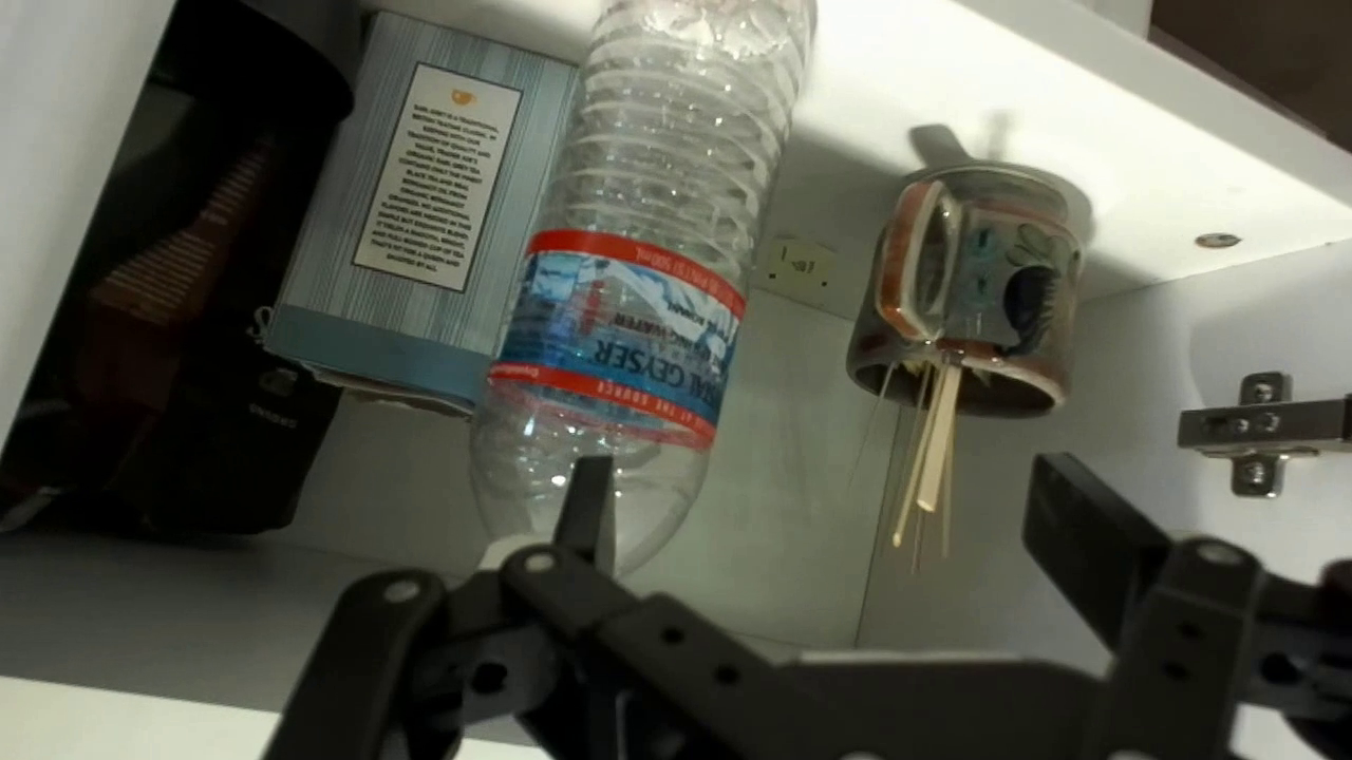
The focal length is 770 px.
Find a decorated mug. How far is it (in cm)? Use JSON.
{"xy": [1014, 273], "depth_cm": 26.5}
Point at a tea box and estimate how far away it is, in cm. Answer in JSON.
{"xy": [433, 189], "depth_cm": 27.3}
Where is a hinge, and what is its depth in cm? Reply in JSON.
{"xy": [1262, 433], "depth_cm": 27.9}
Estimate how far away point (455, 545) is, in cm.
41.2
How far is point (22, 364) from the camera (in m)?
0.133
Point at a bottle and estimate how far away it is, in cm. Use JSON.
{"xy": [667, 157], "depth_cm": 19.9}
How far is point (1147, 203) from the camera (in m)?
0.287
